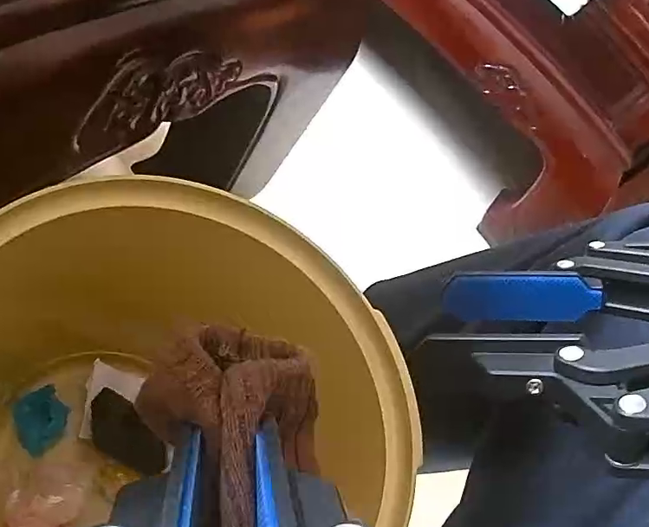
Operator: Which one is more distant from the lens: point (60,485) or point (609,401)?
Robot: point (60,485)
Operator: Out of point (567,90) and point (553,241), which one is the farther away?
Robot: point (567,90)
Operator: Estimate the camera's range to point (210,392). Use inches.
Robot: 4.4 inches
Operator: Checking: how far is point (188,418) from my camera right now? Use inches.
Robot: 4.3 inches
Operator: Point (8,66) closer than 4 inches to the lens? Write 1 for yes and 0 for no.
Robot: 0
